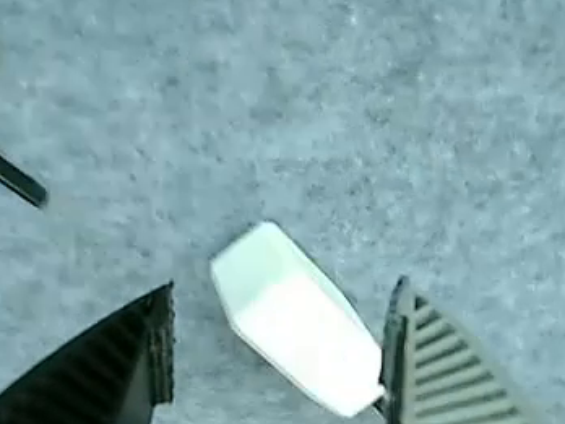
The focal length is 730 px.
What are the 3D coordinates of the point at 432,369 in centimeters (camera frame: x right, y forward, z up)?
(2.1, 10.7, -2.2)

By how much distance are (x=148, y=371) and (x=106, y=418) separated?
1.7 centimetres

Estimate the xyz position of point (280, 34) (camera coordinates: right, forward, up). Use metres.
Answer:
(-0.001, 0.155, 0.037)

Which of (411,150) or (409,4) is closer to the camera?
(409,4)

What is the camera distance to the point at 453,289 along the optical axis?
0.20m

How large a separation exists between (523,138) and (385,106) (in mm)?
33

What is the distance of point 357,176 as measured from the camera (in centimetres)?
17.8

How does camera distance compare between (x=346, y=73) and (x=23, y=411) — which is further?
(x=346, y=73)

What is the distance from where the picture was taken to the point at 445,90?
16.6 centimetres

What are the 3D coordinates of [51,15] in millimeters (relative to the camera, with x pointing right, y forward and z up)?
(-48, 150, 41)

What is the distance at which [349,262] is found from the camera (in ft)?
0.64

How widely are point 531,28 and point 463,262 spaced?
0.06 m

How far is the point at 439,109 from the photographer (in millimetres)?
168

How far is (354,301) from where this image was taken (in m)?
0.20

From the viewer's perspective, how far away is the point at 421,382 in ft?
0.34

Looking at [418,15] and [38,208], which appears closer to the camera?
[418,15]

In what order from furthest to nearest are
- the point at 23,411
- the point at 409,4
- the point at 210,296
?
1. the point at 210,296
2. the point at 409,4
3. the point at 23,411

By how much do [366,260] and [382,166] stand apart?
2.9 cm

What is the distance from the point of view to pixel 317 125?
0.17 metres

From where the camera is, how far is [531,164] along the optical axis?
0.585 ft

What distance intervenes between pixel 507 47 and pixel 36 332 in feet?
0.47

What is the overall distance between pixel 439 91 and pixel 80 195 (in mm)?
88

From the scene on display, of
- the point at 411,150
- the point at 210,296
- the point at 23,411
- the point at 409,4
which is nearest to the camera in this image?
the point at 23,411
